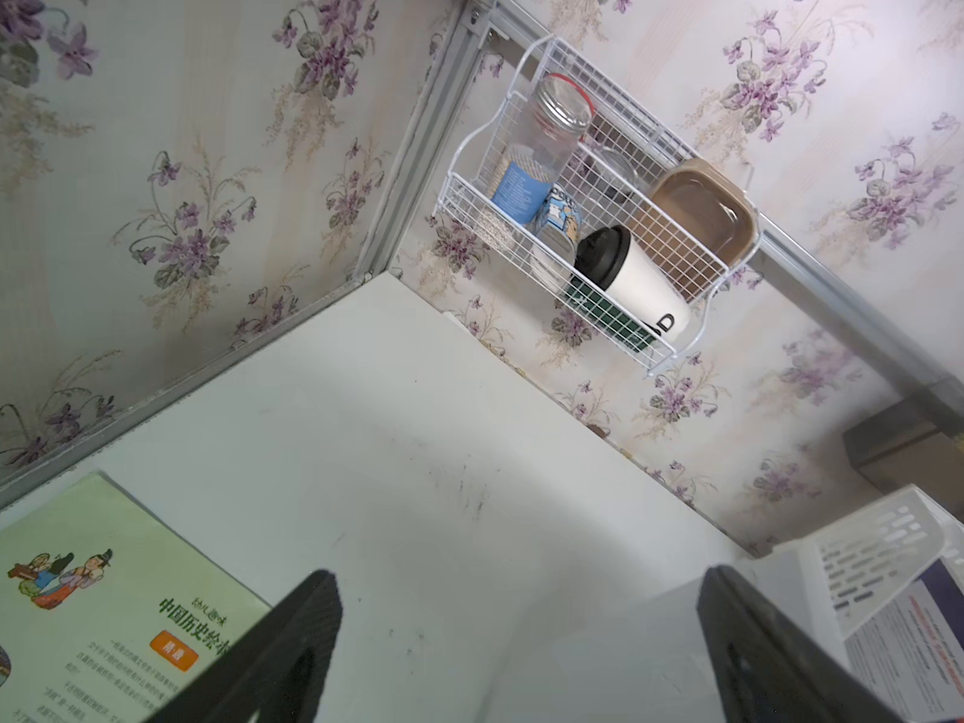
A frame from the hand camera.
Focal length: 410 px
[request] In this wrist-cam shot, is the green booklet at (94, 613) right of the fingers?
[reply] no
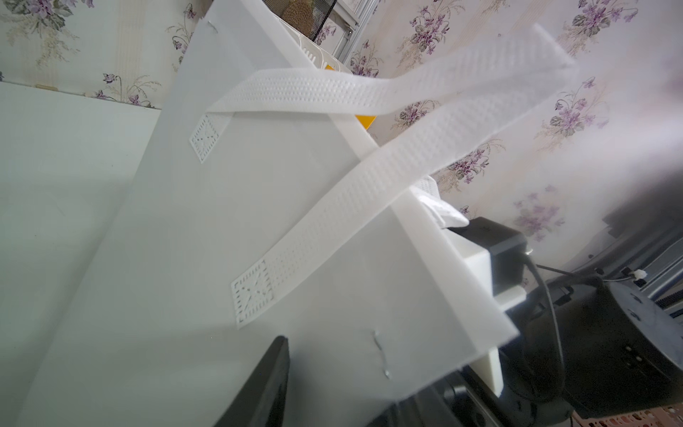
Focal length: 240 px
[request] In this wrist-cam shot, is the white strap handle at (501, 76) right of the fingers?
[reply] yes
